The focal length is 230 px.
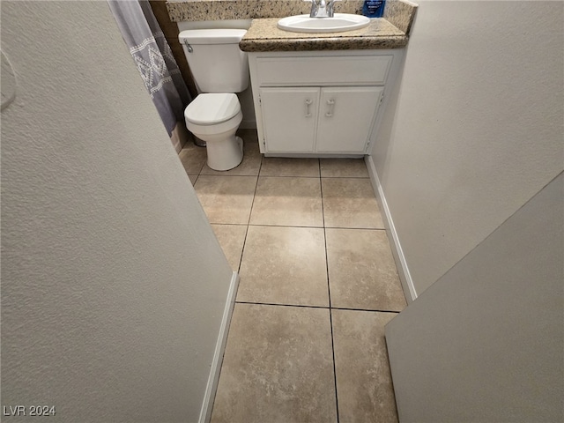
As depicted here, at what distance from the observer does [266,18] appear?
1457mm

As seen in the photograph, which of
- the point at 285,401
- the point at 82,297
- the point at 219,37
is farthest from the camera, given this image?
the point at 219,37

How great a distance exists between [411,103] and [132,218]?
3.69 feet

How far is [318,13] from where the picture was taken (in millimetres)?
1331

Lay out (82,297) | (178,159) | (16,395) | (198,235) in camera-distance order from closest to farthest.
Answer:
1. (16,395)
2. (82,297)
3. (178,159)
4. (198,235)

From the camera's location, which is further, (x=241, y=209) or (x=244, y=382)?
(x=241, y=209)

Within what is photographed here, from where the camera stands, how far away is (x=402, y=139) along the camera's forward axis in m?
1.07

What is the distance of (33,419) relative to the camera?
0.85 ft

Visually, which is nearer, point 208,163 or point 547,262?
point 547,262

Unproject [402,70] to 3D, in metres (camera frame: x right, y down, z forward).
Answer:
(0.59, -0.70, 1.12)

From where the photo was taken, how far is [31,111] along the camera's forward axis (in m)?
0.24

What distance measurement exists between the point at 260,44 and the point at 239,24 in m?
0.62

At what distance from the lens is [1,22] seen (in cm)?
21

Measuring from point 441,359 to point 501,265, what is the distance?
0.30 meters

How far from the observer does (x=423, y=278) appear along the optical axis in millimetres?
859

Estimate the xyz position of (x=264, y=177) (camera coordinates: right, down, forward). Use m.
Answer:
(-0.12, -0.24, 1.61)

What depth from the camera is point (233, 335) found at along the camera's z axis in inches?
36.3

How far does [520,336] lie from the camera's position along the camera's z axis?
373 mm

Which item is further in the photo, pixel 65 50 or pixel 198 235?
pixel 198 235

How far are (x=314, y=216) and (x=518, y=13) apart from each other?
1020 mm

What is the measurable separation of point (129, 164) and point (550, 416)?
735mm

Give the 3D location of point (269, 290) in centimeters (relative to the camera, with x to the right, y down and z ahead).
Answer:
(-6, 36, 104)

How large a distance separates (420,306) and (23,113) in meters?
0.90
